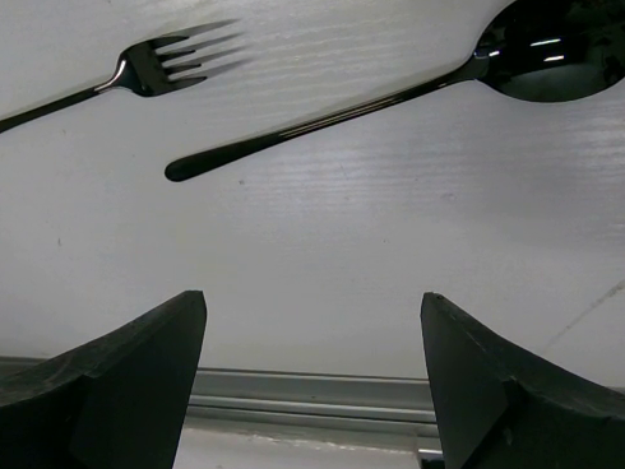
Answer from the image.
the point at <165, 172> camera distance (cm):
25.9
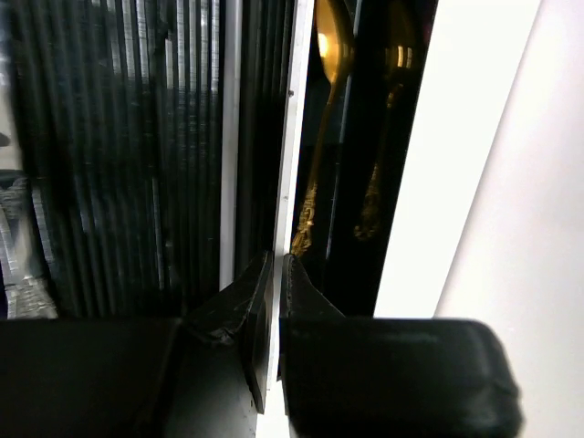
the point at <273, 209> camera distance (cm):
20.7
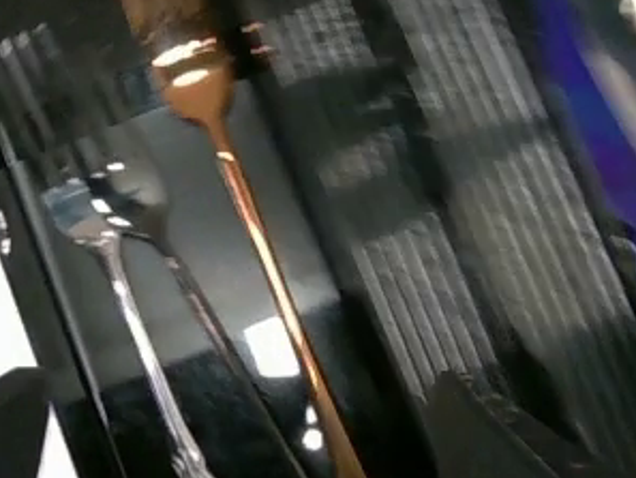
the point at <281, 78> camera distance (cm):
27.9
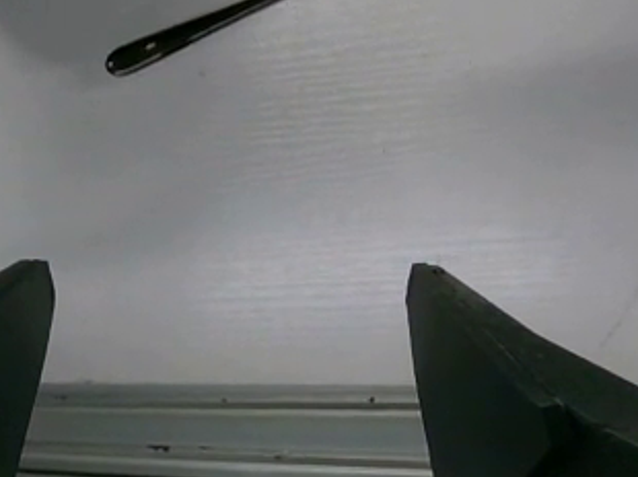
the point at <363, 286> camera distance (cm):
31.6
